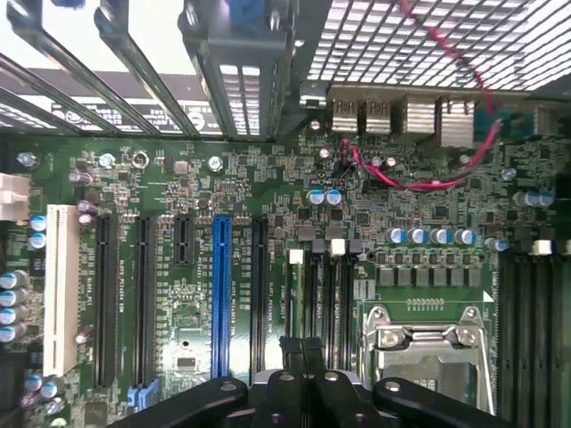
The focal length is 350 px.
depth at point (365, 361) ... 200 millimeters
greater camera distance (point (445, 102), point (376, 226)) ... point (376, 226)
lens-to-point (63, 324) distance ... 179 millimeters
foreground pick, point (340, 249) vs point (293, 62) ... point (293, 62)
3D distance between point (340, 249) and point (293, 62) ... 92 millimeters
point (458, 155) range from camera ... 200 millimeters
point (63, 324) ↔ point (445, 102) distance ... 225 millimeters
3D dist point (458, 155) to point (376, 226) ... 61 millimeters
